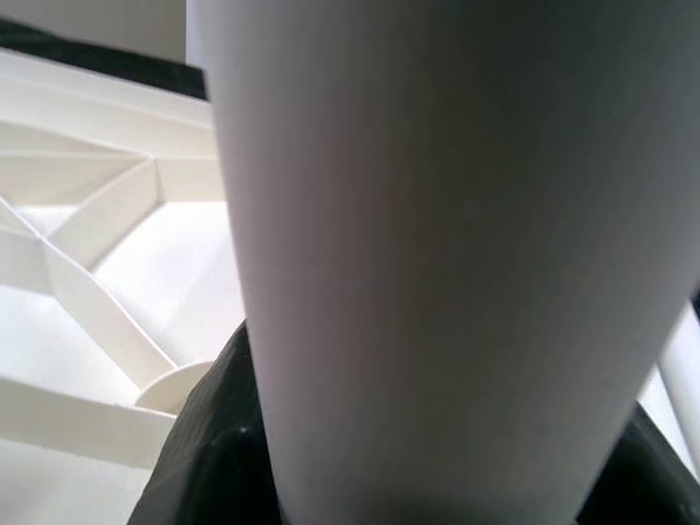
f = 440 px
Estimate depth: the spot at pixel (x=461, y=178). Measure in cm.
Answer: Its depth is about 4.2 centimetres.
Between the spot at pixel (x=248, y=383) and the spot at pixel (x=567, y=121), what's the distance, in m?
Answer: About 0.052 metres apart.
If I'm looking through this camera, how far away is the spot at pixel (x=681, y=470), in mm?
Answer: Depth: 61 millimetres.
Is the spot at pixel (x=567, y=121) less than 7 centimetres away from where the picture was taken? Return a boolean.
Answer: True
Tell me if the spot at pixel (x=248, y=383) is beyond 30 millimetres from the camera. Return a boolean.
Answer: True
